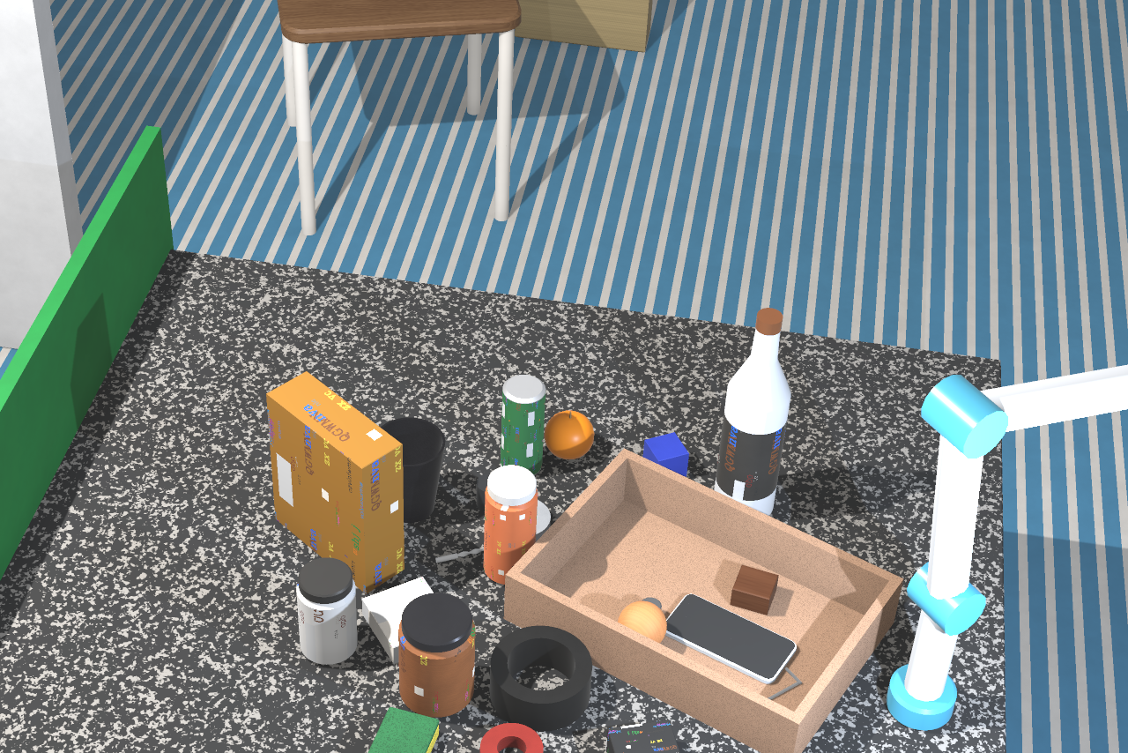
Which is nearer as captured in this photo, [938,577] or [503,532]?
[938,577]

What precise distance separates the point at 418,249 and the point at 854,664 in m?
1.802

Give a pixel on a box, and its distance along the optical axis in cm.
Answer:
[337,480], 225.9 cm

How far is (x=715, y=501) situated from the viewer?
2.379 meters

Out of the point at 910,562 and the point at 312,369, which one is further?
the point at 312,369

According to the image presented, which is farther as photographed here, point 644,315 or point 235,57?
point 235,57

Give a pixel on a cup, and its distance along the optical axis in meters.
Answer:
[419,464], 2.353 meters

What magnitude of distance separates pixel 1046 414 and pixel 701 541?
593 mm

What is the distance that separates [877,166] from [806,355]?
59.35 inches

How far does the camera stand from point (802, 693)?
2248 millimetres

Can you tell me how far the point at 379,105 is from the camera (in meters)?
4.211

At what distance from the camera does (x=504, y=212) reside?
3906 millimetres

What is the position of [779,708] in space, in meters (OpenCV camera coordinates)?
(0.232, 0.358, 2.138)

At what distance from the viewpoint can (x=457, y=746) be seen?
217.4 cm

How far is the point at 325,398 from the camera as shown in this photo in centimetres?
228.7

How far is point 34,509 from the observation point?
94.98 inches

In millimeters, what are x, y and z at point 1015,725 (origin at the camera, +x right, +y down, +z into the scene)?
(685, 529, 3008)

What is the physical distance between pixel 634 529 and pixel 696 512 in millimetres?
82

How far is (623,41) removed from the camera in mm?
4401
